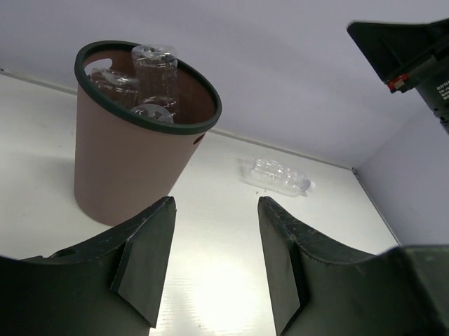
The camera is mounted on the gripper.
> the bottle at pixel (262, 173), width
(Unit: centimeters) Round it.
Roughly 8 centimeters
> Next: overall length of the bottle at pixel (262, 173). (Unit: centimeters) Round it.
Roughly 20 centimeters
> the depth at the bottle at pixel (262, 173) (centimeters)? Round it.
Roughly 74 centimeters
